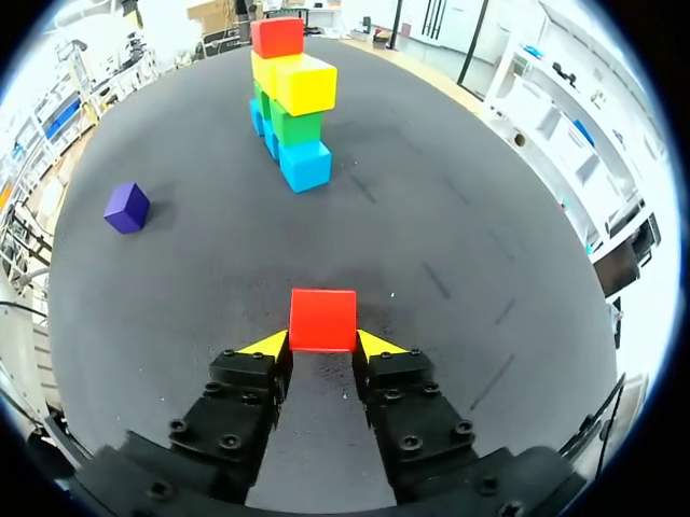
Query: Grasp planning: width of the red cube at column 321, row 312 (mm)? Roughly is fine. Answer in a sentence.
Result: I'd estimate 30 mm.
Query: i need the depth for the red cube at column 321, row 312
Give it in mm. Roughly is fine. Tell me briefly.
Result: Close to 102 mm.
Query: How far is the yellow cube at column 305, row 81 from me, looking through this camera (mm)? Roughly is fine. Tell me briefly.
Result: 100 mm, roughly.
